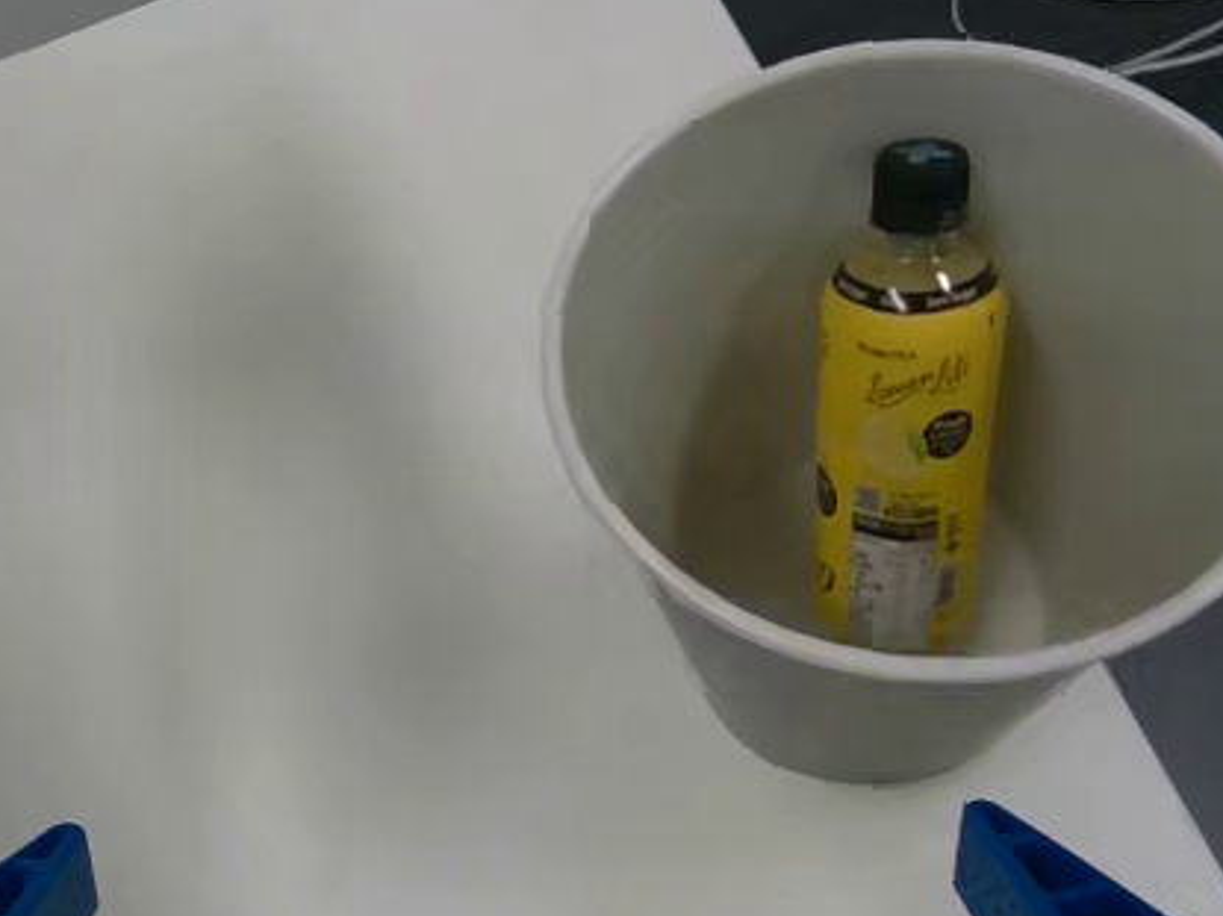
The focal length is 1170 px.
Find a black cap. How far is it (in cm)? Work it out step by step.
Pixel: (917, 187)
Opposite edges: (873, 187), (968, 187)
Apparent size = 968 - 873 = 95 px
Physical size ~ 3.0 cm
Depth = focal length * physical size / apparent size = 1170 * 3.0 / 95 = 36.9 cm
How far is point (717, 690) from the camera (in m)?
0.44
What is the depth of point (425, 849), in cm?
51.5
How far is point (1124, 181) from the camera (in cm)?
35.8
